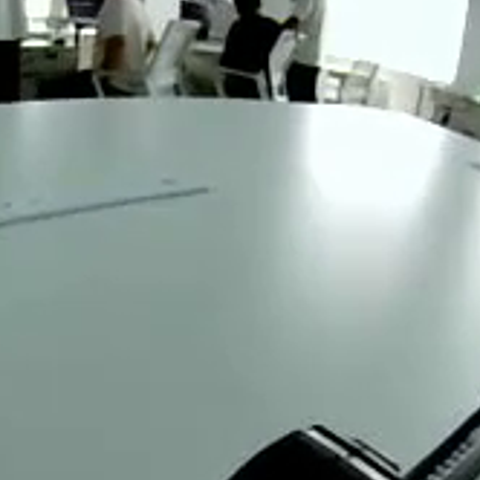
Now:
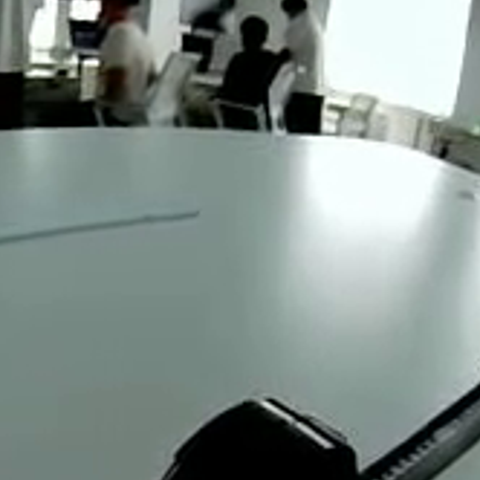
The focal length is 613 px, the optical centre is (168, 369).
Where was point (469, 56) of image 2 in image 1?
[471, 23]
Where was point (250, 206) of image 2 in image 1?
[260, 181]
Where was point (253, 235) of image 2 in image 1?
[265, 213]
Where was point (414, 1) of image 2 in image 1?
out of view
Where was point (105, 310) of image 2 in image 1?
[116, 300]
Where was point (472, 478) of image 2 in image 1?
out of view
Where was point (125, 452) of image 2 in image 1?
[146, 464]
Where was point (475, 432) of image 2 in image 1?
out of view
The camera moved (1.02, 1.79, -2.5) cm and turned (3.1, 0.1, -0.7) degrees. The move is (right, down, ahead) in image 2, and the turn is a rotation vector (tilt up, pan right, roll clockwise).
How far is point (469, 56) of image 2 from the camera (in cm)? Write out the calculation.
In image 1: (471, 23)
Lens distortion: too large to triangulate
Estimated depth ≈ 476.5 cm
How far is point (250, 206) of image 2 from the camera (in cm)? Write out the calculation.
In image 1: (260, 181)
Lens distortion: too large to triangulate
Estimated depth ≈ 78.1 cm
